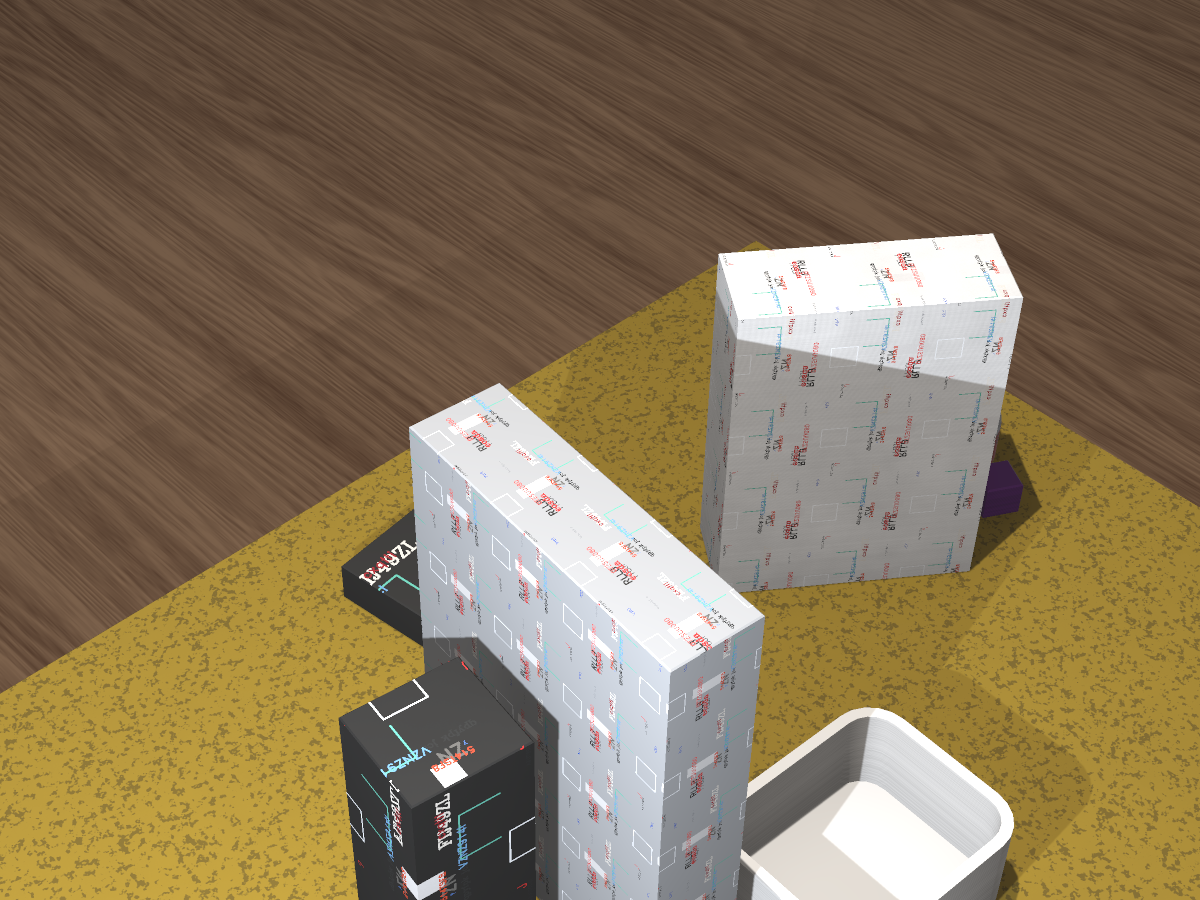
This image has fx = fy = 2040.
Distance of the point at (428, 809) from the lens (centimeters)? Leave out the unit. 94.0
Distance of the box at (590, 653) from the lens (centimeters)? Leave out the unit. 93.1
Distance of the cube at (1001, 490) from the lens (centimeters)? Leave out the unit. 132.5
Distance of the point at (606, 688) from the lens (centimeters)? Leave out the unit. 93.3
